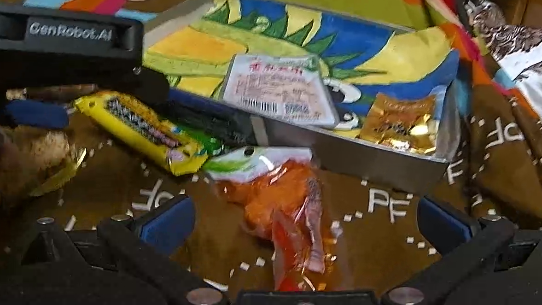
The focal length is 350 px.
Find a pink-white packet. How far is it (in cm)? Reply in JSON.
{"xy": [279, 92], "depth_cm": 30.8}
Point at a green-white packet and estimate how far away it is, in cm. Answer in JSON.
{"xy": [252, 159], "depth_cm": 23.5}
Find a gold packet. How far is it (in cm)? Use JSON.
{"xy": [399, 124], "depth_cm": 27.6}
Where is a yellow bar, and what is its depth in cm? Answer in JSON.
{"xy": [141, 129], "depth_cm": 21.8}
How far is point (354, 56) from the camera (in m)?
0.405
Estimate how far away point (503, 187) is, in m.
0.190
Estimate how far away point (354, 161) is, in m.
0.232
